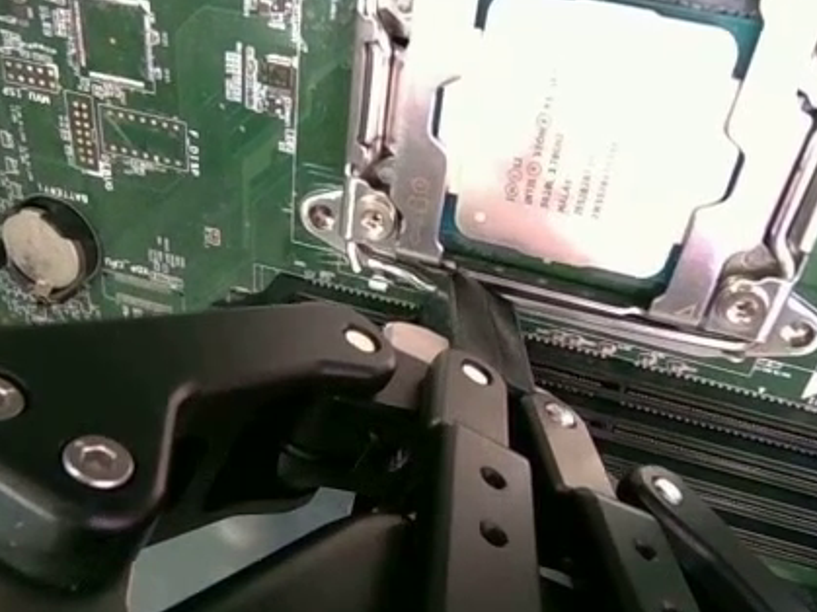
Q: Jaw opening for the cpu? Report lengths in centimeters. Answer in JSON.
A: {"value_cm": 4.7}
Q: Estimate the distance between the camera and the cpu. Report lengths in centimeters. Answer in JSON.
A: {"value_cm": 12.7}
